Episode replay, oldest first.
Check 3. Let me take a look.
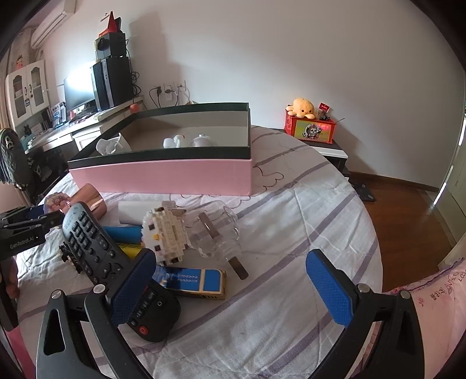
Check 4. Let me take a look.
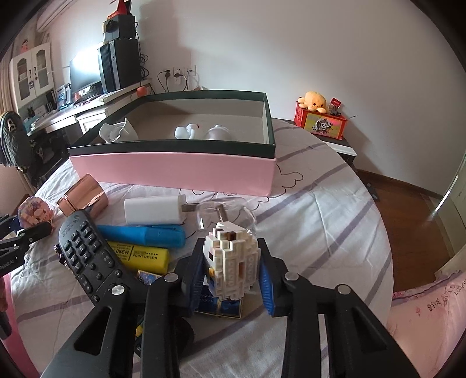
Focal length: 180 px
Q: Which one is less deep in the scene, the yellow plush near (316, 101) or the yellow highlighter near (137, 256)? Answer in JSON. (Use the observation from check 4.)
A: {"value": "yellow highlighter"}
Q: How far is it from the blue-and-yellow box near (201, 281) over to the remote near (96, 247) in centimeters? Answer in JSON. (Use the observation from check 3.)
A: {"value_cm": 9}
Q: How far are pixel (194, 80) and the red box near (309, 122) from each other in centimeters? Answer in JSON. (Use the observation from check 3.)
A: {"value_cm": 83}
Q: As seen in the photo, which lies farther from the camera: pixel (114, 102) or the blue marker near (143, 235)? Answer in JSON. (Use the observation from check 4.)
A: {"value": "pixel (114, 102)"}
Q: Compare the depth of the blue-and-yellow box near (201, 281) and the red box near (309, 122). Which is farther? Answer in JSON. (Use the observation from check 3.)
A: {"value": "red box"}
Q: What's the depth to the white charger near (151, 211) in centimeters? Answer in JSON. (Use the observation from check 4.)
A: {"value_cm": 13}
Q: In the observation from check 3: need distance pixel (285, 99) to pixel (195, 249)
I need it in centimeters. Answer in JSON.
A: {"value_cm": 127}
